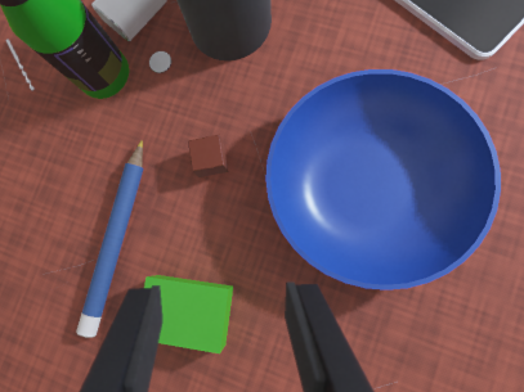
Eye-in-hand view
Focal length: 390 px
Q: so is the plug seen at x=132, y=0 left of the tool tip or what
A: Yes.
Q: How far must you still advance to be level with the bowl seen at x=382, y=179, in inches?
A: 6.6 inches.
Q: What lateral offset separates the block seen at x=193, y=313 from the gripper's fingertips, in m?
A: Left by 0.019 meters.
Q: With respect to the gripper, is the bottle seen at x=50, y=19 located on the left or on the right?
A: Left.
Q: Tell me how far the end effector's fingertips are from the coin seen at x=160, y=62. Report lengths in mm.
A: 252 millimeters.
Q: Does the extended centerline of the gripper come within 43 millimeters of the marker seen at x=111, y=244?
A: No.
